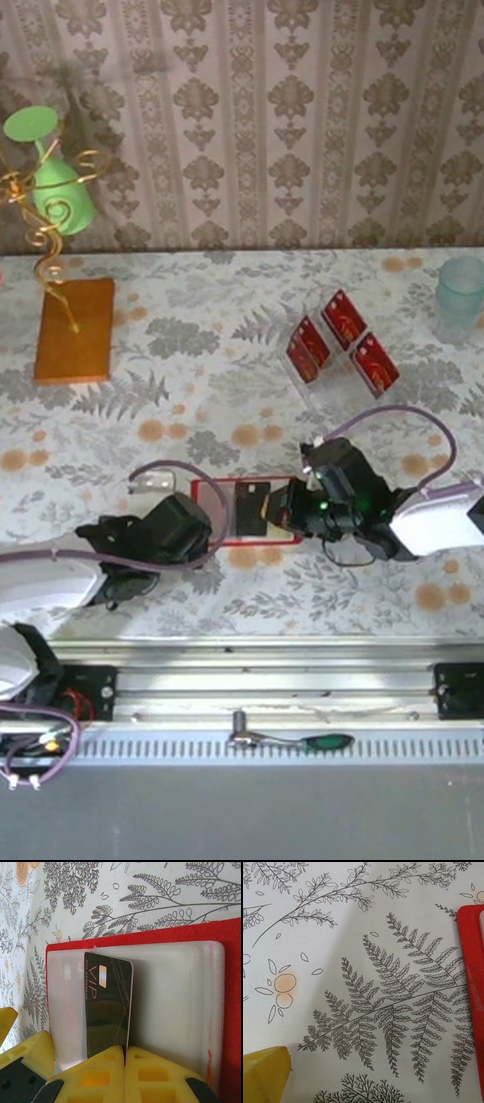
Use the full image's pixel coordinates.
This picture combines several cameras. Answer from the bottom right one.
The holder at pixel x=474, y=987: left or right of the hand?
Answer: right
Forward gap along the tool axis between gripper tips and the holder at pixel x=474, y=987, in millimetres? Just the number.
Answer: 21
